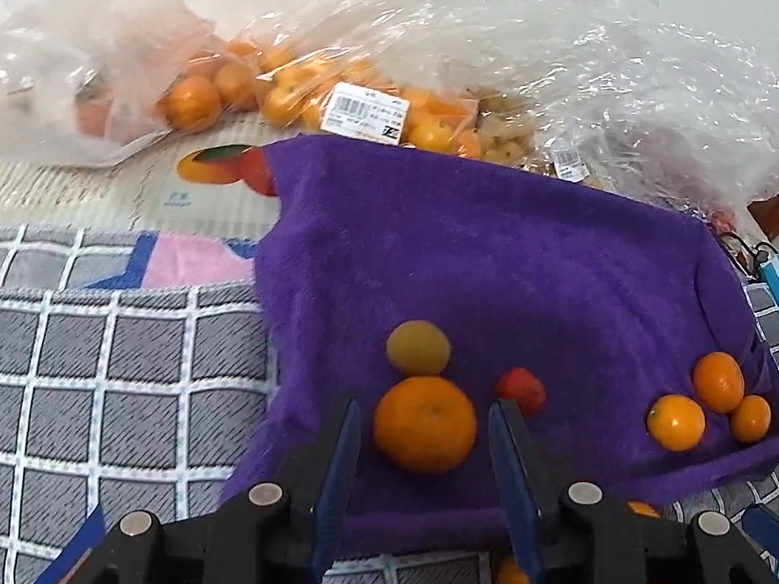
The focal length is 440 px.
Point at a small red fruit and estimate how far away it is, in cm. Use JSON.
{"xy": [516, 384], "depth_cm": 19.9}
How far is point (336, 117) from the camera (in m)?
0.28
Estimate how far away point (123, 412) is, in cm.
15.3
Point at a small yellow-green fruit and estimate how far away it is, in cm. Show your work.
Location: (417, 346)
Opposite edges: (386, 347), (450, 347)
Size in pixels = 450 − 386 = 64 px
Actual size ≈ 2.8 cm
Depth = focal length × actual size / size in pixels = 440 × 2.8 / 64 = 19.2 cm
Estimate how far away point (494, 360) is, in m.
0.22
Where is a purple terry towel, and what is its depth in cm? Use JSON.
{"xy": [604, 294], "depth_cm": 28.2}
